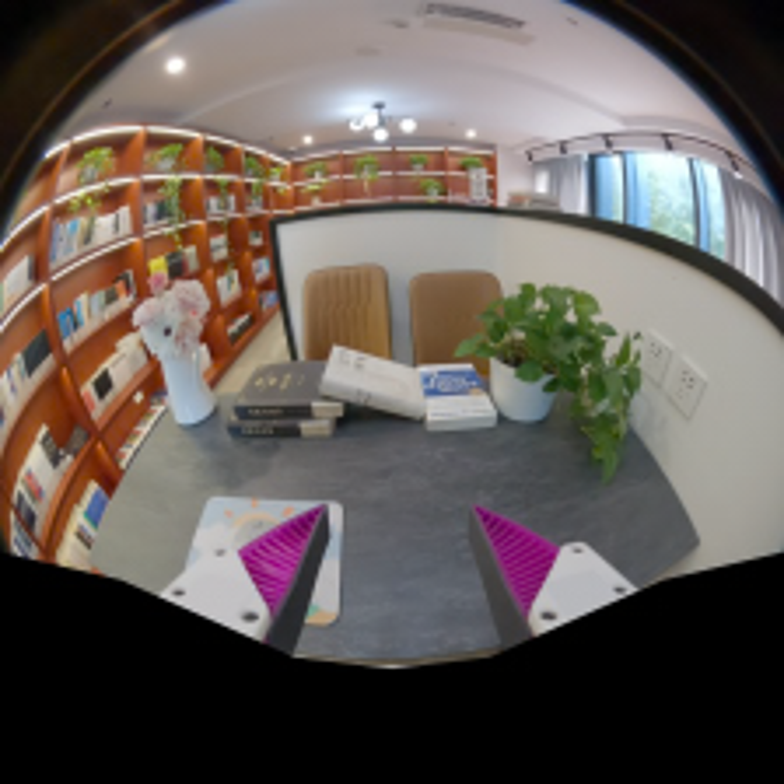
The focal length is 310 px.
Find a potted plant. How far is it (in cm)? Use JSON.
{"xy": [544, 341], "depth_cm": 41.0}
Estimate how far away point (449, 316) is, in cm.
117.9
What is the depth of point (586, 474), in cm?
45.8
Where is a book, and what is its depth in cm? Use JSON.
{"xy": [351, 376], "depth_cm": 59.7}
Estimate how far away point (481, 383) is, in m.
0.671
